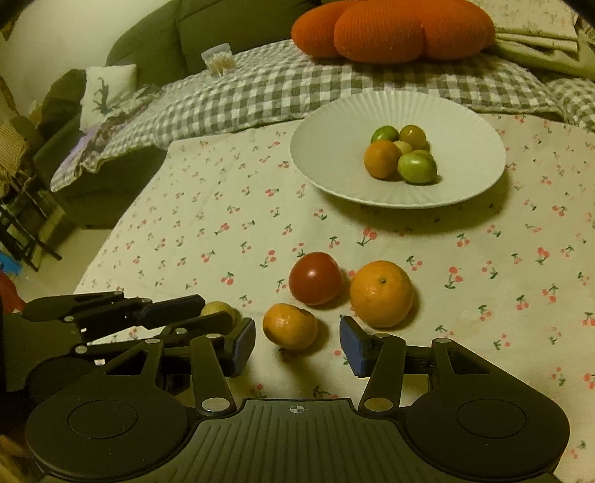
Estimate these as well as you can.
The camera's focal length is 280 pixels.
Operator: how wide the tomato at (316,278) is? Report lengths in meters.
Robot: The tomato at (316,278) is roughly 0.04m across.
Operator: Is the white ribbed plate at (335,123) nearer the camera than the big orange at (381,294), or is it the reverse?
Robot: Between the white ribbed plate at (335,123) and the big orange at (381,294), the one closer to the camera is the big orange.
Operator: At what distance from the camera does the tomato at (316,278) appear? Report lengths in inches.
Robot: From where the picture was taken, the tomato at (316,278) is about 7in away.
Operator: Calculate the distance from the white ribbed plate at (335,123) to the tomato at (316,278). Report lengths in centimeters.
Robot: A straight line from the white ribbed plate at (335,123) to the tomato at (316,278) would be 20cm long.
